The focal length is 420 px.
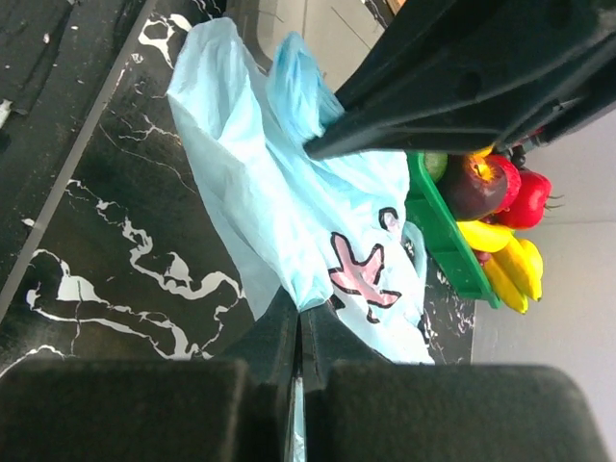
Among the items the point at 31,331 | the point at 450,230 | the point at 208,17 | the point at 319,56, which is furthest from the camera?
the point at 450,230

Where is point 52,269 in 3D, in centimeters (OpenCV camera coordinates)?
(-12.4, 1.9, 20.0)

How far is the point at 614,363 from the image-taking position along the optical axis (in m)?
0.610

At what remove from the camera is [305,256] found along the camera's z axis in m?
0.116

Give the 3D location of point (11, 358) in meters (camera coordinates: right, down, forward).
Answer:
(-0.134, 0.057, 0.184)

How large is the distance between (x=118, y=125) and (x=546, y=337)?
0.703 meters

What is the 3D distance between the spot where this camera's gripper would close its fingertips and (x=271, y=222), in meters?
0.044

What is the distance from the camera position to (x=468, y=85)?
12.7 cm

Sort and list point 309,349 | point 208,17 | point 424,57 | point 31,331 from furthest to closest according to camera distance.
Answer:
point 208,17 > point 31,331 > point 424,57 > point 309,349

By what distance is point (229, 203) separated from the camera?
12.4 cm

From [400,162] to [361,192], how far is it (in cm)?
2.8

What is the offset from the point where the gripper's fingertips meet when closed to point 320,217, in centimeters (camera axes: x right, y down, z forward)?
(0.8, -2.6, 1.5)

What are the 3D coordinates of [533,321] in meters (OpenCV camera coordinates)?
(0.378, 0.152, 0.695)

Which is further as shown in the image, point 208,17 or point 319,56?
point 319,56

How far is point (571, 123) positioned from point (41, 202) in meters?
0.230

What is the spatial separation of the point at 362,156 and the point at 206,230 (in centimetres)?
13.7

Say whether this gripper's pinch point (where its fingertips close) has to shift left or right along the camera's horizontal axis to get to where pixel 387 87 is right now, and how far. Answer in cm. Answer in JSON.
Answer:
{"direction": "right", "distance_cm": 3.1}

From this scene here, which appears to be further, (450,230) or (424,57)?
(450,230)

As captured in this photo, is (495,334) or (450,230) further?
(495,334)

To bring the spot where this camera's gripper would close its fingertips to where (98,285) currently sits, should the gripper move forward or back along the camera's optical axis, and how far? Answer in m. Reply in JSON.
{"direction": "forward", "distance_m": 0.069}

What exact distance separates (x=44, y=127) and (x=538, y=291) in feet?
1.936

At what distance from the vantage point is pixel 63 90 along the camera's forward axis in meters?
0.212

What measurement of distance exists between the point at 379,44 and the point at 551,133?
74 millimetres

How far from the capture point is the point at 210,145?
129 mm

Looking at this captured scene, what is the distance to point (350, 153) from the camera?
6.70 inches

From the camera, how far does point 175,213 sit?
25.8 cm

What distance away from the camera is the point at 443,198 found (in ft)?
1.524
